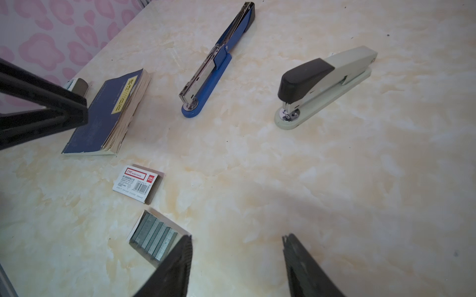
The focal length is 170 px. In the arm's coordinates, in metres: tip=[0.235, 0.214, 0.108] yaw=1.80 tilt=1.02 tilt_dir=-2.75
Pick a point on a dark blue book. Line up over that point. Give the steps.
Dark blue book: pixel (96, 138)
Going straight down, the gripper lands at: (258, 247)
Offset right in the picture ≈ -0.284 m
Offset up in the picture ≈ 0.167 m
Picture right, in the arm's axes = (cos(yaw), sin(yaw)) = (cos(1.80), sin(1.80)) = (-0.227, 0.974)
Picture up, in the arm's axes = (-sin(yaw), cos(yaw)) = (-0.974, -0.227)
Move = offset right * picture right + offset up * picture up = -0.284 * (-0.227, 0.974) + 0.167 * (-0.974, -0.227) = (-0.098, -0.315) m
Target = tip + move = (0.235, 0.214) + (-0.098, -0.315) = (0.137, -0.101) m
Length of the move = sqrt((-0.098)^2 + (-0.315)^2) = 0.330 m
Already lined up (within 0.02 m)? 0.330 >= 0.02, so no
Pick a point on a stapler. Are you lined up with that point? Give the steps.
Stapler: pixel (321, 79)
Going straight down, the gripper lands at: (258, 247)
Offset right in the picture ≈ 0.092 m
Offset up in the picture ≈ 0.159 m
Picture right, in the arm's axes = (cos(yaw), sin(yaw)) = (cos(1.80), sin(1.80)) = (-0.227, 0.974)
Picture up, in the arm's axes = (-sin(yaw), cos(yaw)) = (-0.974, -0.227)
Move = offset right * picture right + offset up * picture up = 0.092 * (-0.227, 0.974) + 0.159 * (-0.974, -0.227) = (-0.176, 0.054) m
Target = tip + move = (0.235, 0.214) + (-0.176, 0.054) = (0.059, 0.268) m
Length of the move = sqrt((-0.176)^2 + 0.054^2) = 0.184 m
Lined up (within 0.02 m)? 0.184 >= 0.02, so no
